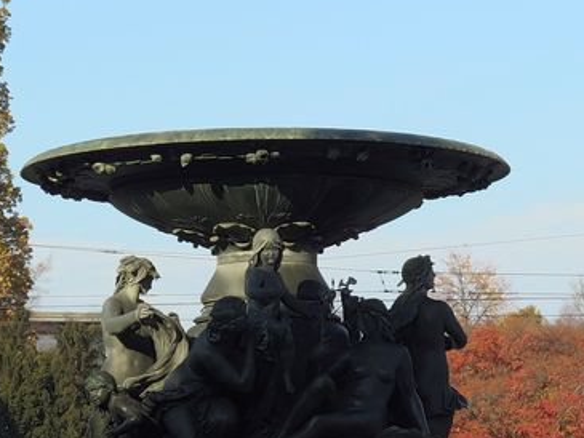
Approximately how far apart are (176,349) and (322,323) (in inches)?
47.6

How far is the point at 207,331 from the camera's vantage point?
14.1 meters

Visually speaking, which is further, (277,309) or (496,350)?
(496,350)

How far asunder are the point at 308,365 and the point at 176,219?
1.87 meters

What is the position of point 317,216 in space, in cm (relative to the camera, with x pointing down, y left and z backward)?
(-2, -21, -1516)

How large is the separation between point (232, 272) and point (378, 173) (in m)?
1.45

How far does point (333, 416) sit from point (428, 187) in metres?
2.75

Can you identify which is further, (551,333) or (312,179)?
(551,333)

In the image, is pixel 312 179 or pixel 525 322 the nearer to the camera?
pixel 312 179

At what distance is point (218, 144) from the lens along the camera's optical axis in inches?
566

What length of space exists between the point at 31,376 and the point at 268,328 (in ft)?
103

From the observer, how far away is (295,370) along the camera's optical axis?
1425 centimetres

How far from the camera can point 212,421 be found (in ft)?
46.0

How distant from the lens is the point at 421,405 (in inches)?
578

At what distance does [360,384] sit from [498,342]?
134ft

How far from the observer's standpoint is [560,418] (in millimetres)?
54336

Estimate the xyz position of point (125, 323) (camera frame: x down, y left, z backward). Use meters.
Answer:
(0.82, 1.30, -14.85)

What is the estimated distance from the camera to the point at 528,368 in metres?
54.4

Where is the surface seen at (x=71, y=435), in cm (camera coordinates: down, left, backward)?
(508, 516, -4443)

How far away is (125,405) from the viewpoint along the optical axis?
14.4 m

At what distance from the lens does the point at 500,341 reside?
54547 millimetres
